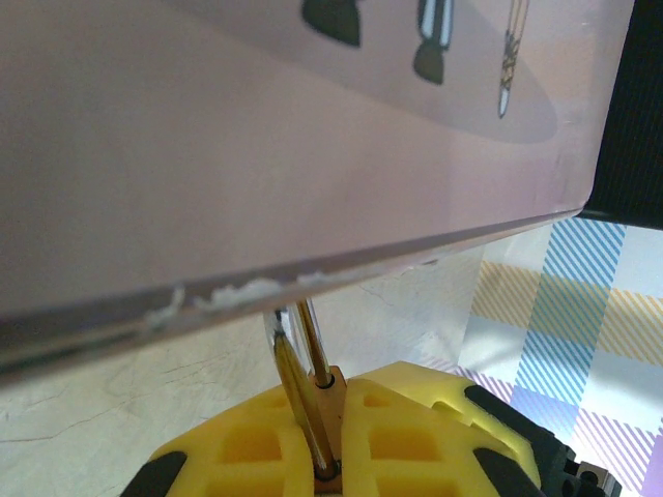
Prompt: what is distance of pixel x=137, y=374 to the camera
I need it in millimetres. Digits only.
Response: 131

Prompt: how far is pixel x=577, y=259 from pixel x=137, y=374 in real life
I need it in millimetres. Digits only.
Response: 609

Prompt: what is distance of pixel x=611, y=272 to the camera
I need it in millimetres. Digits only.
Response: 552

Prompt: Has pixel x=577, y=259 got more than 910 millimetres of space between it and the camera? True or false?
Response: False

